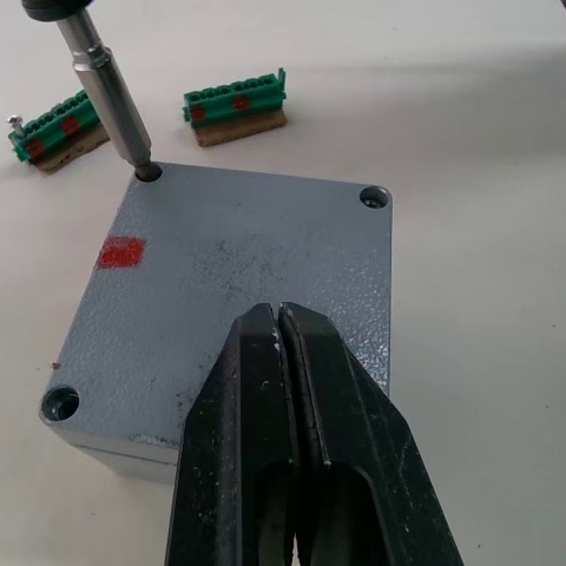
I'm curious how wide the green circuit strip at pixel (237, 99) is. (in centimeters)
1.4 cm
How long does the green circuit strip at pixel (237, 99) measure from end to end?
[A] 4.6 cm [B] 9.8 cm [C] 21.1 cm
A
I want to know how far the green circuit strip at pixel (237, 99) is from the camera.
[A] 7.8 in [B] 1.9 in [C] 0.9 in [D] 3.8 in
A
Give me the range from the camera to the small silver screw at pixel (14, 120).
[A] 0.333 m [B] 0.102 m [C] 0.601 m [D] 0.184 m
D
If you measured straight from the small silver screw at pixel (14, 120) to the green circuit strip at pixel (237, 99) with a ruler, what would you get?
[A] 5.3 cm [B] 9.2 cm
B
